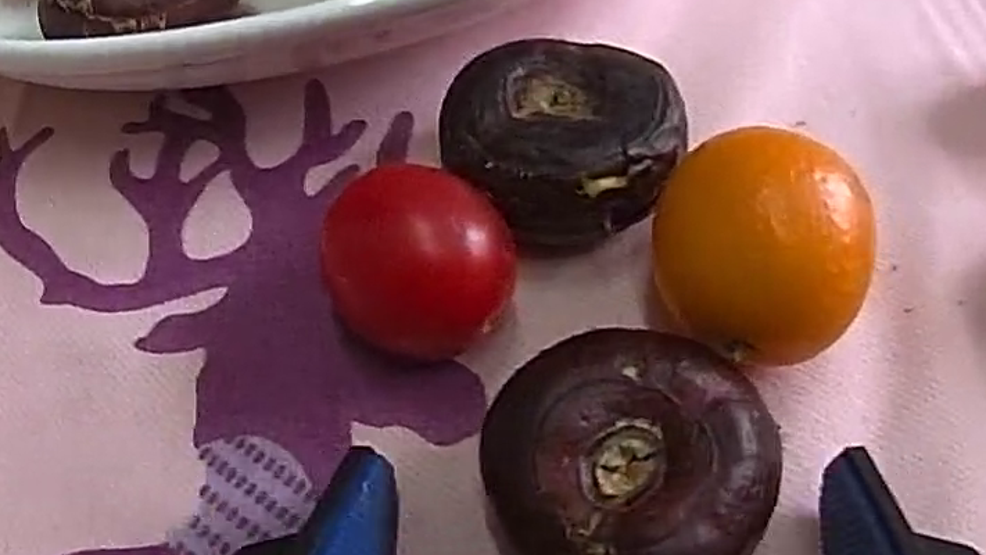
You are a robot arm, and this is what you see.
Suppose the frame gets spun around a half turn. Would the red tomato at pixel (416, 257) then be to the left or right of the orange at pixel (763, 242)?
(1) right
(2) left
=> 1
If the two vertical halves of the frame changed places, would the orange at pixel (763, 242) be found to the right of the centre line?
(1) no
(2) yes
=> 1
